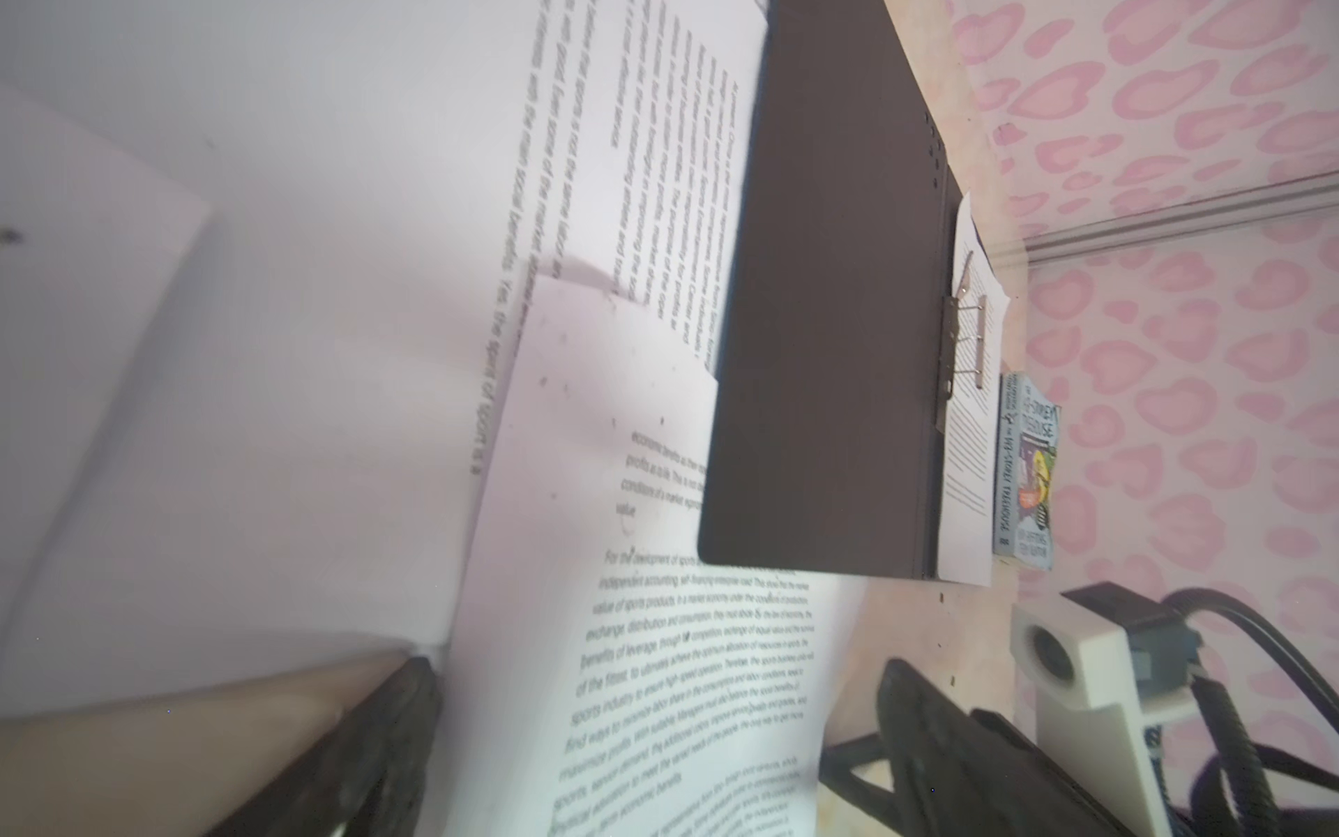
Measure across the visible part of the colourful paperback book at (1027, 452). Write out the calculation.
True size: about 19.8 cm
Opposite edges: (1021, 563), (1031, 381)
Apparent size = sqrt((1031 - 1021)^2 + (563 - 381)^2) = 182 px
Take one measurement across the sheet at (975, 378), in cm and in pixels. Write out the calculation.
True size: about 29.6 cm
Opposite edges: (965, 582), (982, 248)
Apparent size = sqrt((982 - 965)^2 + (582 - 248)^2) = 334 px
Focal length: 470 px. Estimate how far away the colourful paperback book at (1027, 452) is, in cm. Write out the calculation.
Distance from the camera = focal length * true size / apparent size = 470 * 19.8 / 182 = 51.1 cm
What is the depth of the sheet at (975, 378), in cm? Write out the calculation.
Distance from the camera = focal length * true size / apparent size = 470 * 29.6 / 334 = 41.7 cm
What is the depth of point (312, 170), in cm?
8.3
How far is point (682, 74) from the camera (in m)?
0.152
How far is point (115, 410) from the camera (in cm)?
6.7
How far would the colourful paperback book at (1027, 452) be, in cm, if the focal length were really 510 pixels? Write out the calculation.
Distance from the camera = focal length * true size / apparent size = 510 * 19.8 / 182 = 55.5 cm
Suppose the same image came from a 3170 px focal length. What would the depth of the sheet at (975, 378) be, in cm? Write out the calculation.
Distance from the camera = focal length * true size / apparent size = 3170 * 29.6 / 334 = 280.9 cm
